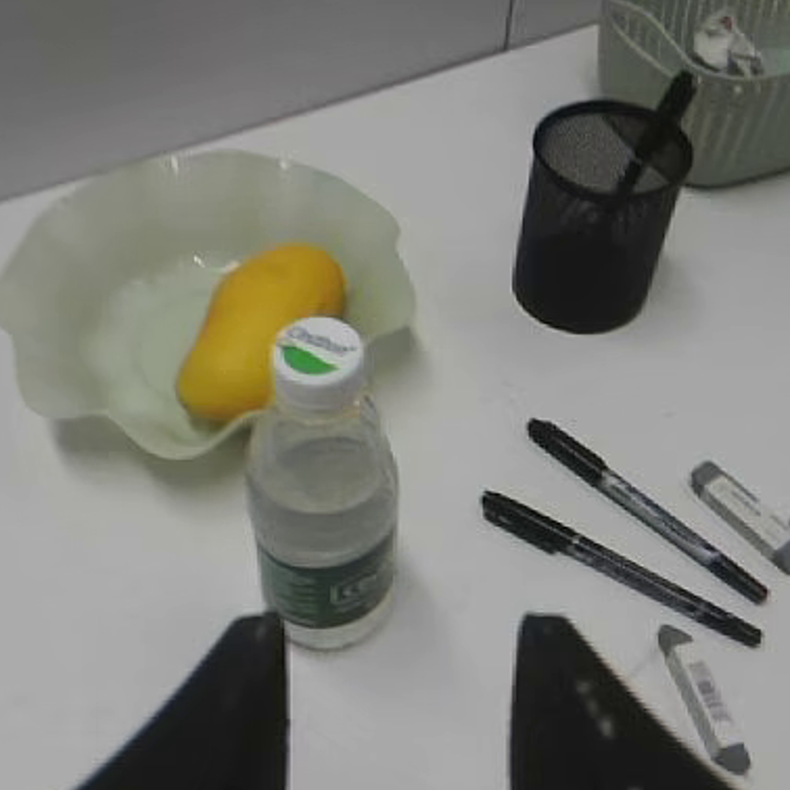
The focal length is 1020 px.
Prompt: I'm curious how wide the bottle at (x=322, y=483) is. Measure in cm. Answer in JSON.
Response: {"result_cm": 5.4}

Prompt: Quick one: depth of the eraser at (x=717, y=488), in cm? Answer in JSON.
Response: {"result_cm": 49.7}

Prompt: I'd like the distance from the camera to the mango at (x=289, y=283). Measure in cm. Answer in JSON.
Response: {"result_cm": 52.0}

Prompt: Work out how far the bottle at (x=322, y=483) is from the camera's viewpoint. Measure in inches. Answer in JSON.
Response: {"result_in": 14.3}

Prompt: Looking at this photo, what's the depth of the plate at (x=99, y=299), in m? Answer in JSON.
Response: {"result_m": 0.567}

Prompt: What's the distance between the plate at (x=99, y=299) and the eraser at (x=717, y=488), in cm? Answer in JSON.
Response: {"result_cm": 34.0}

